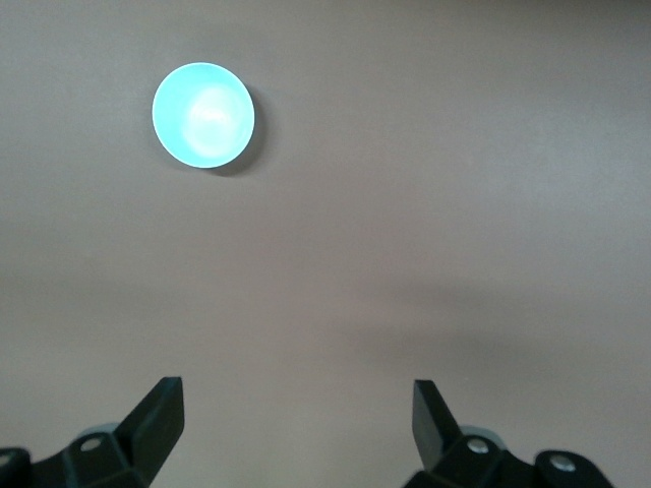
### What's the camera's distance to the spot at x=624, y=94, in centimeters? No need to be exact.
51

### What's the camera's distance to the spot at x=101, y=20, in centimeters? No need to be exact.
48

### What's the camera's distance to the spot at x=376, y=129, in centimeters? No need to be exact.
51

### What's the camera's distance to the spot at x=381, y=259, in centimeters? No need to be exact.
54

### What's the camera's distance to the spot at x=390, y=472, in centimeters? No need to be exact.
60

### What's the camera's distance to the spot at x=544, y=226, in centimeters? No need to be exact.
54

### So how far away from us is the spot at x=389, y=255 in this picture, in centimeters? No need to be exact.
54

